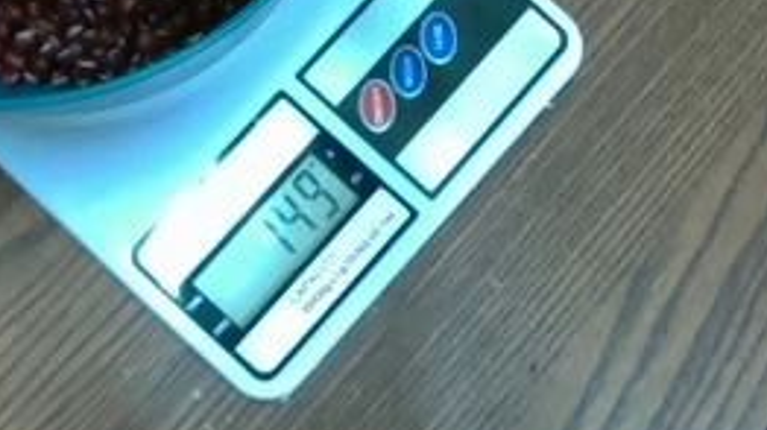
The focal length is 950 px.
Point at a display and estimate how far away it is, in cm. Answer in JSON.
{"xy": [276, 241], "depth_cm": 28.1}
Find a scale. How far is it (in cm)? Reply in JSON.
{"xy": [256, 188], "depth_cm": 28.3}
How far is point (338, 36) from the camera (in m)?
0.29
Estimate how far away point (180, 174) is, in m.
0.28
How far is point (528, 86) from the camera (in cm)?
29.2
